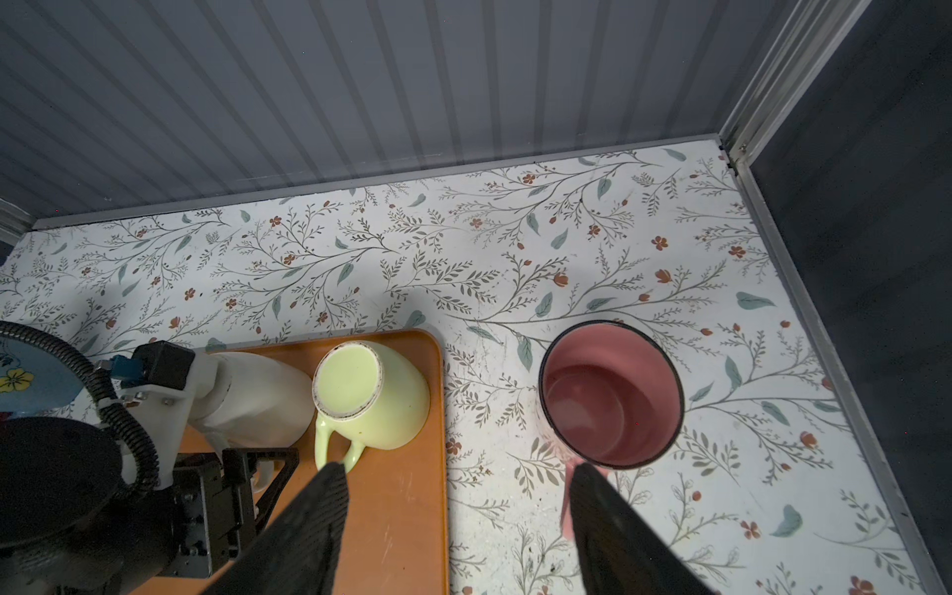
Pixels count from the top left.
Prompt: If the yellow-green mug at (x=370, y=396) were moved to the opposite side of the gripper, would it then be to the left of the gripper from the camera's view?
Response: No.

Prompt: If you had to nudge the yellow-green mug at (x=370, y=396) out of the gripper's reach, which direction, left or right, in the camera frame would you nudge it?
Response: Left.

